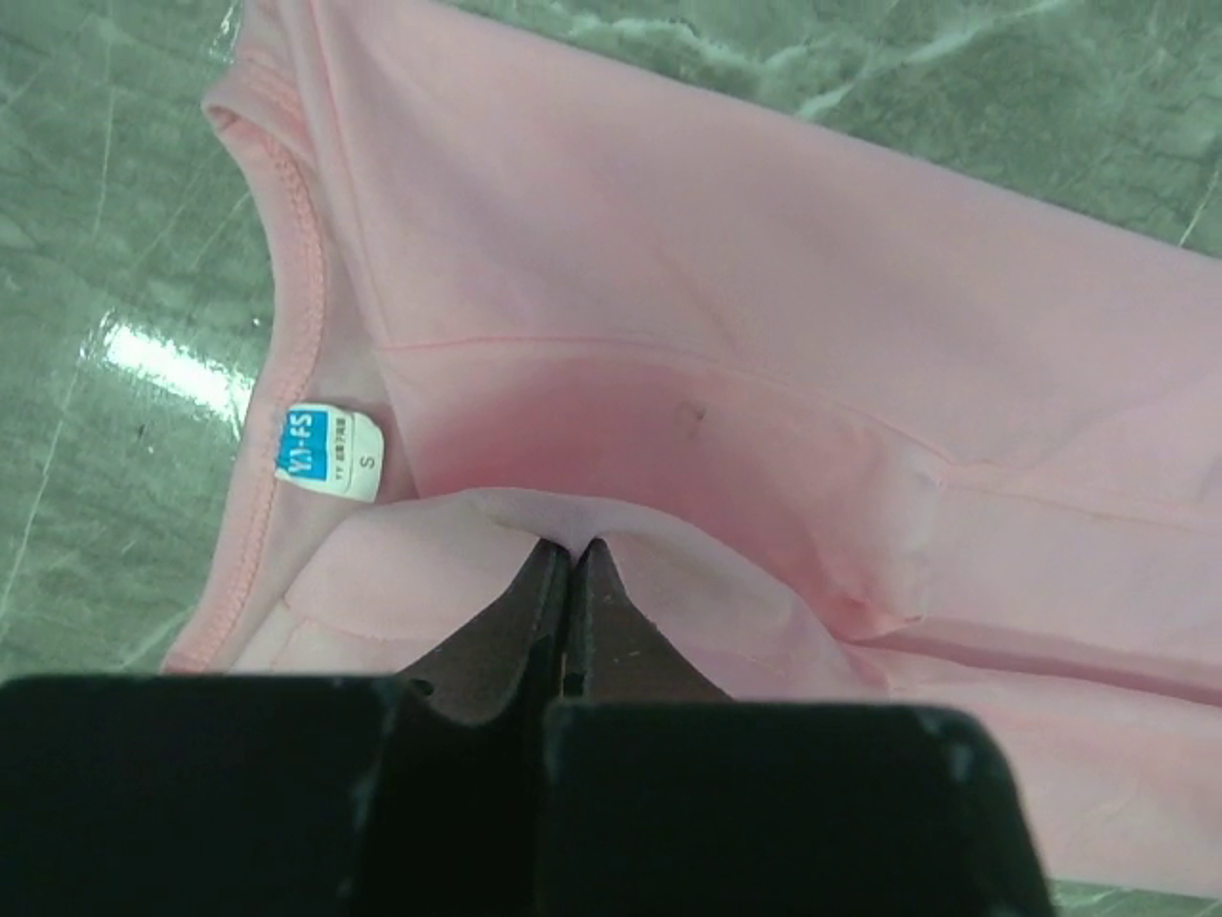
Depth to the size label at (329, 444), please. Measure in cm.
about 21 centimetres
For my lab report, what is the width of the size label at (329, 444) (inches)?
about 1 inch
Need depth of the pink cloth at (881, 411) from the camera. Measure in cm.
about 24 centimetres
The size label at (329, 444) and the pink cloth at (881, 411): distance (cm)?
about 17 centimetres
